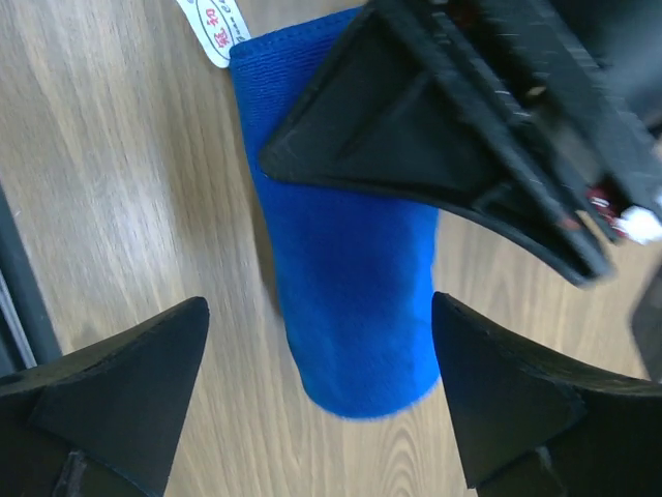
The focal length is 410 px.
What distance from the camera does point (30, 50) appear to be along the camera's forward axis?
0.15 metres

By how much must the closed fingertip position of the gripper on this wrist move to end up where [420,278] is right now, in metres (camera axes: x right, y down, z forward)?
(0.041, -0.008, 0.019)

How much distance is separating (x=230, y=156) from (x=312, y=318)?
8.2cm

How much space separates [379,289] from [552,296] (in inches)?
6.97

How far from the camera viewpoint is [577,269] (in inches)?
4.54

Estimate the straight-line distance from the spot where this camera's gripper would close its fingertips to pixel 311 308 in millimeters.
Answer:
24

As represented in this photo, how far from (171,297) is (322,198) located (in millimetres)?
102

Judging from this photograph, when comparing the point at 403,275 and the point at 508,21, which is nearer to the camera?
the point at 508,21

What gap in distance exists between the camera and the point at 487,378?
0.10 metres

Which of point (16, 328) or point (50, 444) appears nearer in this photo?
point (50, 444)

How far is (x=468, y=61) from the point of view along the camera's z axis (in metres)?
0.10

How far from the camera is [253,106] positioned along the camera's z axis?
0.480ft

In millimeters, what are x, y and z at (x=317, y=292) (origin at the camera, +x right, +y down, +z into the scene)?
(-7, 17, 169)

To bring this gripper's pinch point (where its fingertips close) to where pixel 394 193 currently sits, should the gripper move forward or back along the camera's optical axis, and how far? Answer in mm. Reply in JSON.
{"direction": "back", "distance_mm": 20}

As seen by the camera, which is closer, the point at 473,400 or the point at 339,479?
the point at 473,400

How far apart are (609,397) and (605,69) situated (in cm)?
7.8

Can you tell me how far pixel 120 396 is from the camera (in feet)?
0.29

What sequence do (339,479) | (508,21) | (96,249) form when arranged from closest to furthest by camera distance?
(508,21) < (96,249) < (339,479)

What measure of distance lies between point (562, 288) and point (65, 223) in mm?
295

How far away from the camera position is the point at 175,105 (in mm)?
173

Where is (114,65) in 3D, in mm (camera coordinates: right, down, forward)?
(-87, -74, 161)

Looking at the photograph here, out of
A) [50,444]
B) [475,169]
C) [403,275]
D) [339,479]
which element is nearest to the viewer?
[50,444]

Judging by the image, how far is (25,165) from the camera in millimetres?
165

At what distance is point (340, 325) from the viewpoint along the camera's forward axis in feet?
0.56

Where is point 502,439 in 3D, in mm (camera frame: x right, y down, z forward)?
(37, 41, 88)

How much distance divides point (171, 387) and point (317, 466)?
19.8 cm

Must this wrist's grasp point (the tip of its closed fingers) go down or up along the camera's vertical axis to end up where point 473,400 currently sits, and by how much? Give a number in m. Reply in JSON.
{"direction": "down", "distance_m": 0.019}
